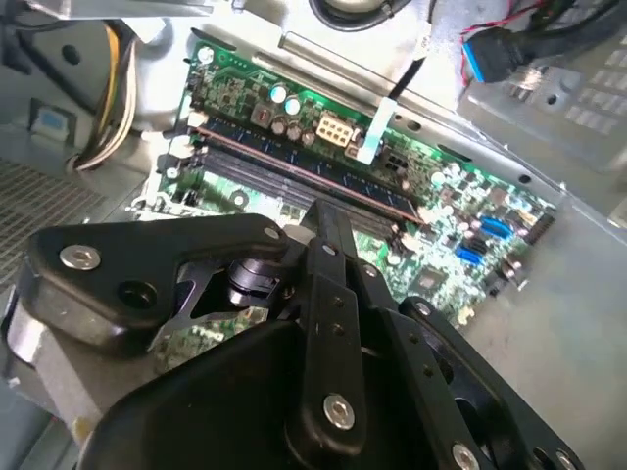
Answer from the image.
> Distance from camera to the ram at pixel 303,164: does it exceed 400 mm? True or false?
false
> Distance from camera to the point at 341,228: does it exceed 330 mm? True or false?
false
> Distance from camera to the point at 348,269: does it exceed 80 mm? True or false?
true
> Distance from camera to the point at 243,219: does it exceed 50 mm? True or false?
true
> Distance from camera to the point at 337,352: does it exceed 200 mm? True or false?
false
